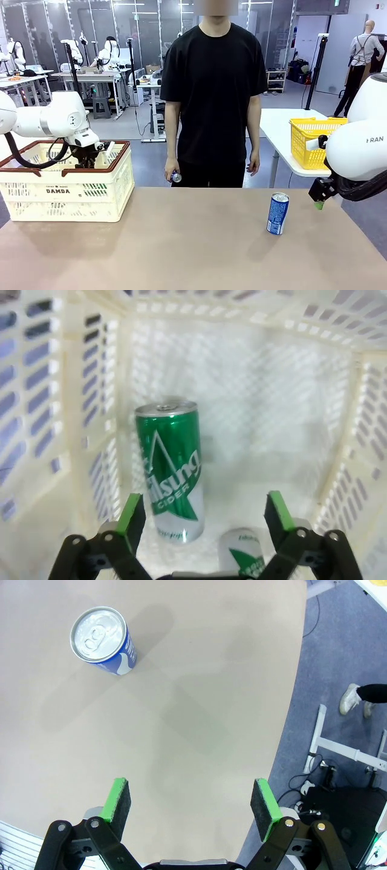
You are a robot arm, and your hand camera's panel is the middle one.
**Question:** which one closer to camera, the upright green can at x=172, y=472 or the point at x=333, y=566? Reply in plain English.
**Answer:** The nearer to the camera, of the upright green can at x=172, y=472 and the point at x=333, y=566, is the point at x=333, y=566.

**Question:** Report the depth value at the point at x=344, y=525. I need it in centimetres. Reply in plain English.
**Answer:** The depth of the point at x=344, y=525 is 16.9 cm.

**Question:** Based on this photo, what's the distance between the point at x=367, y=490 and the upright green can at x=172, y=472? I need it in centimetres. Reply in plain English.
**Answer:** The Euclidean distance from the point at x=367, y=490 to the upright green can at x=172, y=472 measures 17.3 cm.

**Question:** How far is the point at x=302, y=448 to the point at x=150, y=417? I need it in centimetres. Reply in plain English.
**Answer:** Taking depth into account, the point at x=302, y=448 and the point at x=150, y=417 are 15.4 cm apart.

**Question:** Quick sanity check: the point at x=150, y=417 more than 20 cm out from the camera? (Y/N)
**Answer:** N

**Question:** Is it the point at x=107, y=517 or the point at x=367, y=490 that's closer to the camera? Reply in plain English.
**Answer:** Of the point at x=107, y=517 and the point at x=367, y=490, the lower depth value goes to the point at x=367, y=490.

